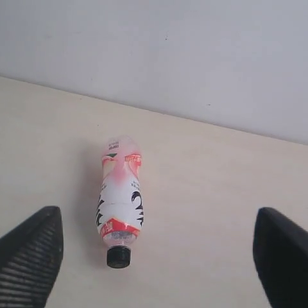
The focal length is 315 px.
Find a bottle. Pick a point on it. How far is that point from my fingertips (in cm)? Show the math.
Where the fingertips would meet: pixel (161, 230), depth ~ 12.0 cm
Bottle: pixel (121, 200), depth ~ 44.2 cm
Forward = object depth - fingertip depth = 44.2 - 12.0 = 32.2 cm
Right of the fingertips ~ -5.3 cm
Down from the fingertips ~ 4.8 cm
Straight-line distance = sqrt(forward**2 + right**2 + down**2) = sqrt(32.2**2 + (-5.3)**2 + 4.8**2) = 33.0 cm
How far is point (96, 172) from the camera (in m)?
0.55
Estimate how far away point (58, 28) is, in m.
0.58
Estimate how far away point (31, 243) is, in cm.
9.2
